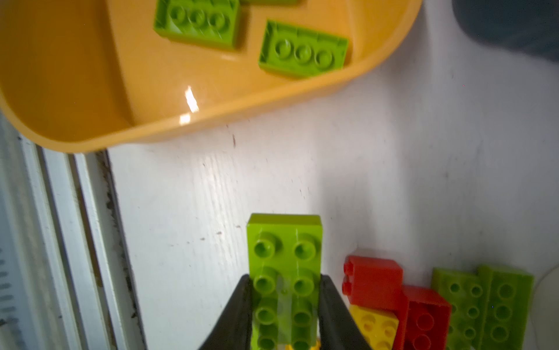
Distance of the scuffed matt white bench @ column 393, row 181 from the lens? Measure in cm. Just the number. 16.6
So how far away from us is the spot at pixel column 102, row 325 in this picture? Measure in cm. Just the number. 18.7
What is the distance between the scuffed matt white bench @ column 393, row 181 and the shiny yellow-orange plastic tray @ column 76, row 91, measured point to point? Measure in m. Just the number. 0.261
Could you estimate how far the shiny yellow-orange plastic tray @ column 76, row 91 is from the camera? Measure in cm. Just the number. 15.0
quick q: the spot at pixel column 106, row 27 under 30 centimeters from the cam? Yes
